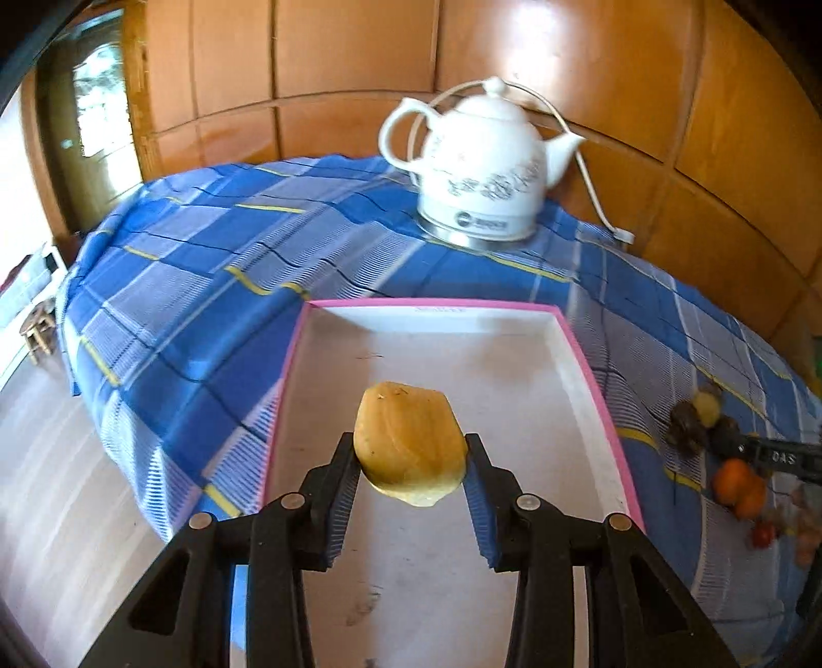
* **the yellow pear-like fruit @ (409, 441) est. width:** 39 mm
* **est. distance the yellow pear-like fruit @ (409, 441) to the white kettle @ (486, 168):** 285 mm
* **deeper of the yellow pear-like fruit @ (409, 441) and the white kettle:** the white kettle
